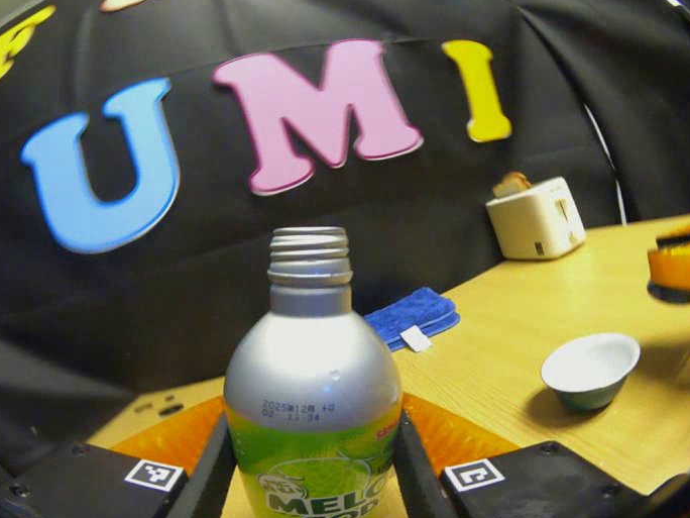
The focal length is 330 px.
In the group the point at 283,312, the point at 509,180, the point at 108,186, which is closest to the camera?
the point at 283,312

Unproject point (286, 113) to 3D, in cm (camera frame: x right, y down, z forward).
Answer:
(-9.8, -29.0, 50.7)

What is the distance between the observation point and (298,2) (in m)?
0.47

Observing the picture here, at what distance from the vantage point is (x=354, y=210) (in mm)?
583

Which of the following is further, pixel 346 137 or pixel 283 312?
pixel 346 137

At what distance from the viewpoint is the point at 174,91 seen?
1.432 feet

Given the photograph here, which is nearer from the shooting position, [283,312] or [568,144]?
[283,312]

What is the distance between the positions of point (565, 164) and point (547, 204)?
0.892 feet

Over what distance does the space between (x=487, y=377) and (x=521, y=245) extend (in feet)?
1.56

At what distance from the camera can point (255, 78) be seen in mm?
478

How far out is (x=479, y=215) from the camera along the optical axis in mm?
681

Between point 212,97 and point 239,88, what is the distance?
5.2 cm

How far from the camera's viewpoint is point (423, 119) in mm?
603

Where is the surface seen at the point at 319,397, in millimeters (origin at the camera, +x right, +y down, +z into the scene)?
(-6, 43, 81)

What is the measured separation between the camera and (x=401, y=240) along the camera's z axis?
62.6 cm

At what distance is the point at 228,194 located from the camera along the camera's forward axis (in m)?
0.50

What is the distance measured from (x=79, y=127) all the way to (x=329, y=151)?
477 millimetres

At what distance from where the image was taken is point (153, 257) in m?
0.48

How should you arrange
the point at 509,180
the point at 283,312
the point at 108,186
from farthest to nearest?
the point at 509,180 → the point at 108,186 → the point at 283,312

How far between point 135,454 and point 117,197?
51.9 centimetres

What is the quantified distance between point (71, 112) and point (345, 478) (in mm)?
694

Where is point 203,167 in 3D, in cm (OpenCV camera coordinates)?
(-23.4, -17.3, 47.9)
